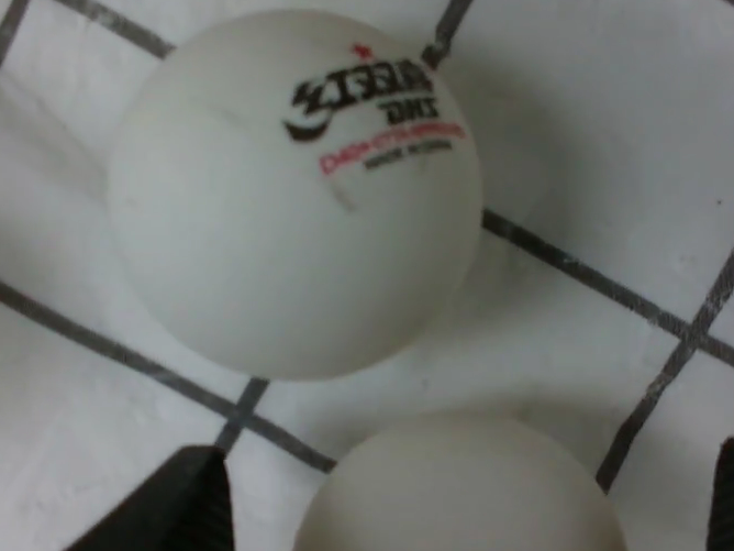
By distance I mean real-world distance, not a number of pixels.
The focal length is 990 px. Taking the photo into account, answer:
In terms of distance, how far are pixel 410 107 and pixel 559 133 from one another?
0.117 feet

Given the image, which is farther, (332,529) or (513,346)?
(513,346)

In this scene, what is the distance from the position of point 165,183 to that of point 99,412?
0.052 metres

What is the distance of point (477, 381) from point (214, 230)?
0.173ft

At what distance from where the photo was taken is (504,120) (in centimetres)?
12.7

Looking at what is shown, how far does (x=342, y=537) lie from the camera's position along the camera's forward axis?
10.6 centimetres

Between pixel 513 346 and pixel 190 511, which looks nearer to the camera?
pixel 190 511

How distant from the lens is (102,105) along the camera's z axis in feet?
0.422

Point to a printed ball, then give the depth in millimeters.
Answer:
(297, 196), 92 millimeters

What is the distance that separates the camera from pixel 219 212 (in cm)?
9.3

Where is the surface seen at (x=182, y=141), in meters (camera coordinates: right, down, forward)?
(-0.017, -0.013, 0.094)

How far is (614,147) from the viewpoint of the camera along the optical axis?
126mm

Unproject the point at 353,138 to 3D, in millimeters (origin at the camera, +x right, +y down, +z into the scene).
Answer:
(-1, -13, 93)

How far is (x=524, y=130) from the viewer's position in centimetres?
12.7

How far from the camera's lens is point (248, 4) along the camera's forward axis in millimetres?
125

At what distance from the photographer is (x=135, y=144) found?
98 millimetres
